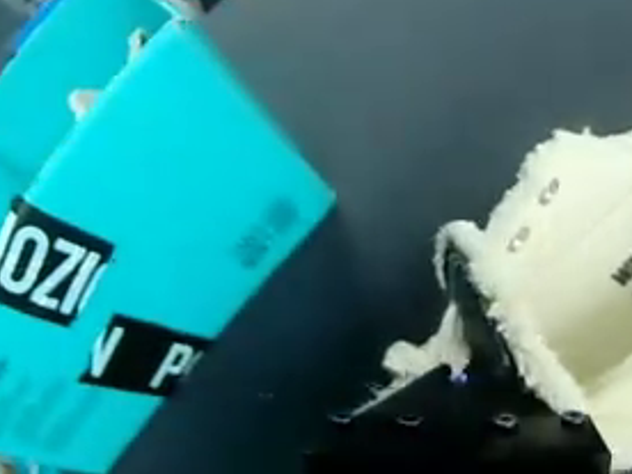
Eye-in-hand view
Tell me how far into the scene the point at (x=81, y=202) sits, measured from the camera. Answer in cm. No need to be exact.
The camera is 21 centimeters from the point at (x=81, y=202).
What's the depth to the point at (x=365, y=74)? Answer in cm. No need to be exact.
About 35 centimeters.
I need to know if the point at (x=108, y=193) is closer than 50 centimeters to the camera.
yep
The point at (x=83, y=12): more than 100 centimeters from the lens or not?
nope
